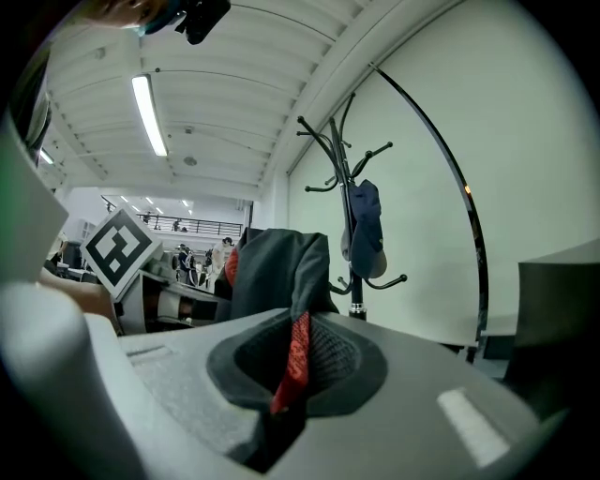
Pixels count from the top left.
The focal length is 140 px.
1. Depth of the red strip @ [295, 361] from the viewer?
7 cm
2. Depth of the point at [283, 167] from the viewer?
206 cm
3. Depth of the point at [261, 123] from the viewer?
155 cm
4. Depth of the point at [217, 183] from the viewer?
262 cm
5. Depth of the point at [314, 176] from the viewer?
142 cm
